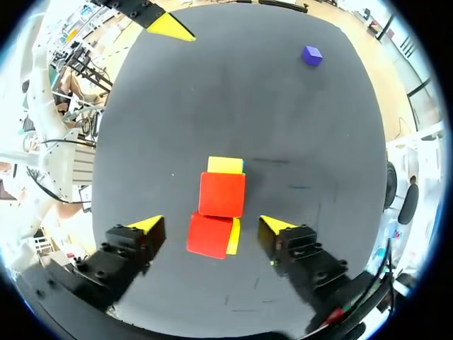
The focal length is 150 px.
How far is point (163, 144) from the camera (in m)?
0.236
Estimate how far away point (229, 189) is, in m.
0.098
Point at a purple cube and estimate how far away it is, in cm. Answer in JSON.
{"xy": [311, 54], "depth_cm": 18.0}
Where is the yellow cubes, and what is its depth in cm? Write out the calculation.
Pixel: (225, 165)
Endpoints: (207, 164), (243, 166)
Span in pixels = √((243 − 207)² + (166 − 164)²) = 36 px
Real span ≈ 3.2 cm
Distance = focal length × real span / span in pixels = 150 × 3.2 / 36 = 13.3 cm
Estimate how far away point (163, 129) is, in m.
0.239
